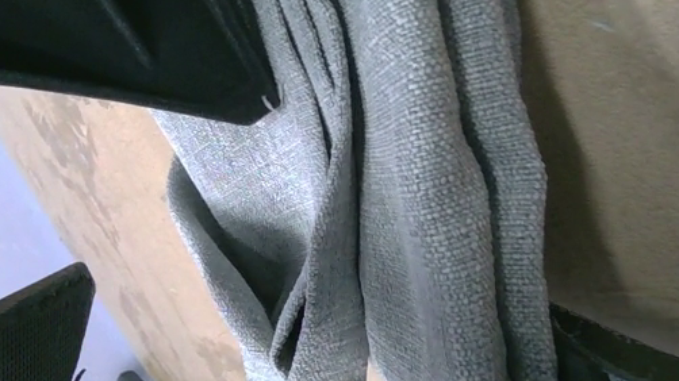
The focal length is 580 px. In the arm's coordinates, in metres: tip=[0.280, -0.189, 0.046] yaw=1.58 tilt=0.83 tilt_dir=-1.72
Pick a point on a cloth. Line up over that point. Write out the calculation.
Cloth: at (359, 204)
Spot straight below the gripper: (371, 207)
Offset right in the image ≈ 0.011 m (measured in the arm's xy plane; from this camera angle, the point appears left of the landing spot)
Offset up in the image ≈ 0.022 m
Image right, in the arm's axes = (cos(yaw), sin(yaw)) = (cos(1.58), sin(1.58)) = (-0.009, 1.000)
Image up, in the arm's axes = (-sin(yaw), cos(yaw)) = (-1.000, -0.009)
Move = offset right · image right + offset up · image up = 0.011 · (-0.009, 1.000) + 0.022 · (-1.000, -0.009) = (-0.022, 0.011) m
Goal = tip + move = (0.280, -0.189) + (-0.022, 0.011) = (0.258, -0.178) m
Length of the move = √((-0.022)² + 0.011²) = 0.025 m
Already lined up (within 0.02 m)? 0.025 ≥ 0.02, so no
